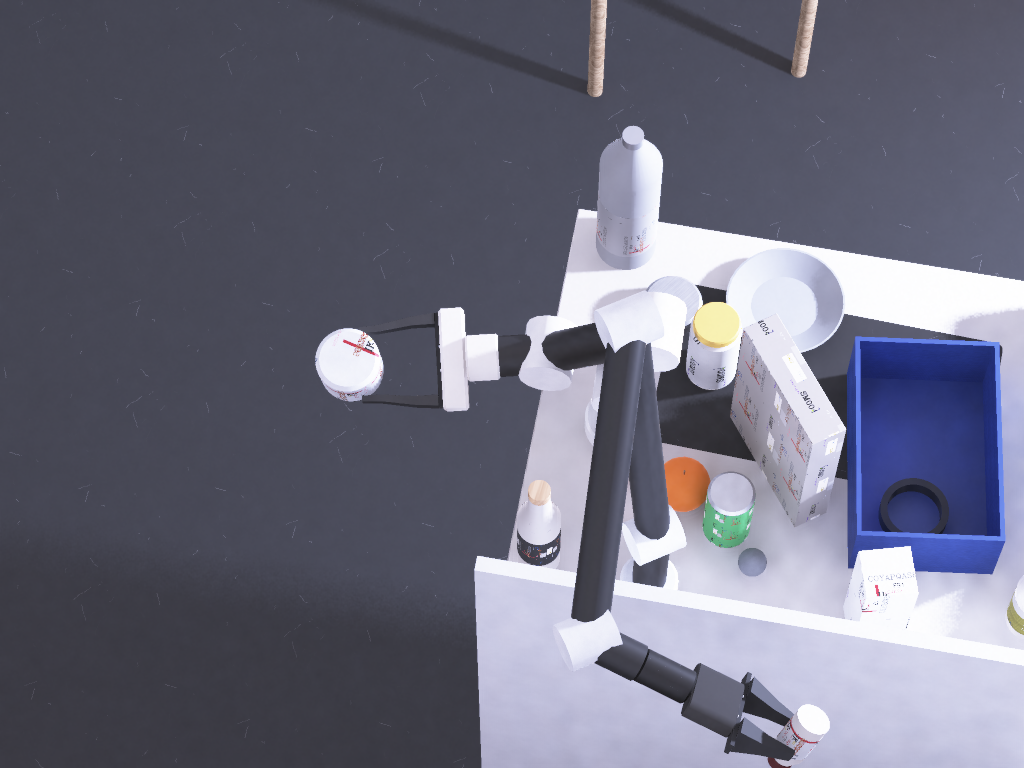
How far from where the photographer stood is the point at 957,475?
13.457 feet

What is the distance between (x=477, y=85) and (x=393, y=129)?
7.09 inches

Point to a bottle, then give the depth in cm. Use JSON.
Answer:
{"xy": [802, 734], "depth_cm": 350.2}

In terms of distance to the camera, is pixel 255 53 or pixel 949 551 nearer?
pixel 949 551

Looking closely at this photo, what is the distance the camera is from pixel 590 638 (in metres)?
3.484

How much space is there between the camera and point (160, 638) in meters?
4.923

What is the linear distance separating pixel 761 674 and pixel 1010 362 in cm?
68.0

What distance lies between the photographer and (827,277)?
13.848 feet

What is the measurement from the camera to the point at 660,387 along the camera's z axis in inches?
163.99

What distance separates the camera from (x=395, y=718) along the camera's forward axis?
4860 millimetres

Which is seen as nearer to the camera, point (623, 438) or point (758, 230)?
point (623, 438)

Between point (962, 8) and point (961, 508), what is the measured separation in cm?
165.3

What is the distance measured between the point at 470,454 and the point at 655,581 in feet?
3.795

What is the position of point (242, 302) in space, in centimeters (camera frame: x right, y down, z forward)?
(-48.0, -14.5, 519.8)

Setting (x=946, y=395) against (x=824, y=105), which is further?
(x=824, y=105)

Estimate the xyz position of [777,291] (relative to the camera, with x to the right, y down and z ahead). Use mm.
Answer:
(385, -134, 4227)

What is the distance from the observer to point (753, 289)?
4227mm

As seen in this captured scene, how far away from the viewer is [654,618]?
369.7 cm
